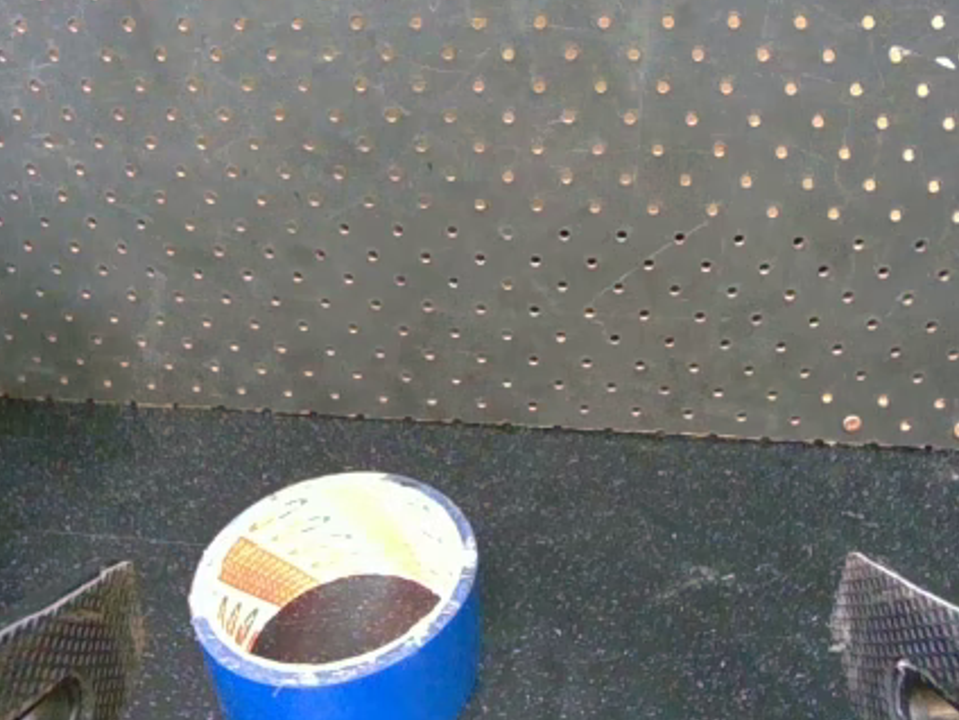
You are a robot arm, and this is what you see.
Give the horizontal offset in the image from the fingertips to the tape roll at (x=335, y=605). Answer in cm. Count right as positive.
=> -6.1
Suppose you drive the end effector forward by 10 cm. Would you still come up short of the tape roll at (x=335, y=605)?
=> yes
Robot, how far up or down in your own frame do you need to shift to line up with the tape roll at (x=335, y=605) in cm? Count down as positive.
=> 14.9
